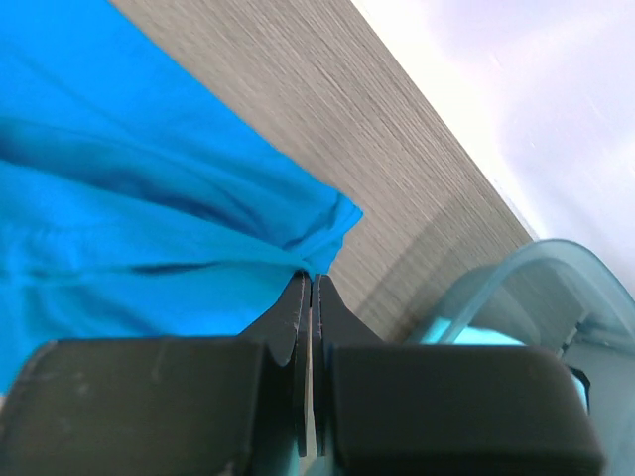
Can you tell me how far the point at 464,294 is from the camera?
27.8cm

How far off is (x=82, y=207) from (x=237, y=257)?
0.094 m

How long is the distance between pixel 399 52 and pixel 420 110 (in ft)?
0.163

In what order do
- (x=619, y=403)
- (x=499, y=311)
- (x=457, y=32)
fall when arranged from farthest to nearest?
(x=619, y=403)
(x=499, y=311)
(x=457, y=32)

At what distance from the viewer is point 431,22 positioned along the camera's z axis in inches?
11.25

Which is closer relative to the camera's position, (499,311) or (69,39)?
(69,39)

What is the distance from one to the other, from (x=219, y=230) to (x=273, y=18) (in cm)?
15.8

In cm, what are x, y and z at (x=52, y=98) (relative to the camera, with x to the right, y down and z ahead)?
(-15.9, -8.3, 22.9)

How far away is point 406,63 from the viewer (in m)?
0.316

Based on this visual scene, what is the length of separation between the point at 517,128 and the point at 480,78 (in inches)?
2.00

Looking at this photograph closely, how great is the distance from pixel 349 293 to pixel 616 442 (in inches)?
10.99

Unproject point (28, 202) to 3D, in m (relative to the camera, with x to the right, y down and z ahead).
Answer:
(-0.164, -0.020, 0.217)

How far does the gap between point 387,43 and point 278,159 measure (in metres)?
0.135

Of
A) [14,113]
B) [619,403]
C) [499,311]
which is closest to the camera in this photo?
[14,113]

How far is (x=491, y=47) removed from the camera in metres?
0.269

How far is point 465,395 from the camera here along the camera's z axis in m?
0.032

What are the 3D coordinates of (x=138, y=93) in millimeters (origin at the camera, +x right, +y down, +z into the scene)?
(-115, -91, 245)

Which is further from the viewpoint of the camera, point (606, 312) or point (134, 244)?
point (606, 312)

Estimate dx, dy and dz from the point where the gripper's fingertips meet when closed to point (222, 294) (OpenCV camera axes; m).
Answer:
(-0.059, 0.018, 0.099)

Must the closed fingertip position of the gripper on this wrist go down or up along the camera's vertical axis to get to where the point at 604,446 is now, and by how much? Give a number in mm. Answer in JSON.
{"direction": "down", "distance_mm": 168}

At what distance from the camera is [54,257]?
0.220 meters

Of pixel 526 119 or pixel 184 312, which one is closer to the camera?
pixel 184 312

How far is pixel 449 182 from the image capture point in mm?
334

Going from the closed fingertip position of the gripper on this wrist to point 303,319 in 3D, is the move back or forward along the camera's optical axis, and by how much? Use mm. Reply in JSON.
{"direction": "back", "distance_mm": 52}

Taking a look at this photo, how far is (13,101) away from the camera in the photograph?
222 millimetres

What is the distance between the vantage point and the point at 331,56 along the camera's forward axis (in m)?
0.293

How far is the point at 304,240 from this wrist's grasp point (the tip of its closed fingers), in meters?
0.125
